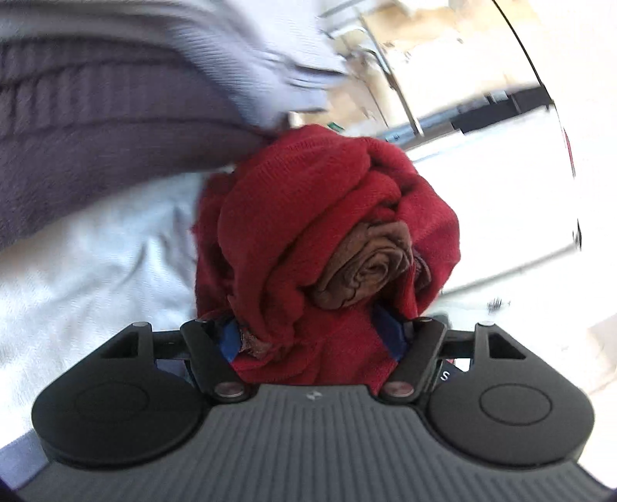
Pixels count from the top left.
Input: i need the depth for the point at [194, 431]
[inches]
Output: 1.8 in
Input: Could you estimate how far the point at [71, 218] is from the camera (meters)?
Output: 0.103 m
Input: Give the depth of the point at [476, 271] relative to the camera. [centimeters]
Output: 193.7 cm
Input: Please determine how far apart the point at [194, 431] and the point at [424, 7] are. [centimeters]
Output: 217.2 cm
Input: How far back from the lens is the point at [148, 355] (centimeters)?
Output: 7.1 cm
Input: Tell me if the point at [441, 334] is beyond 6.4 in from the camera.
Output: No
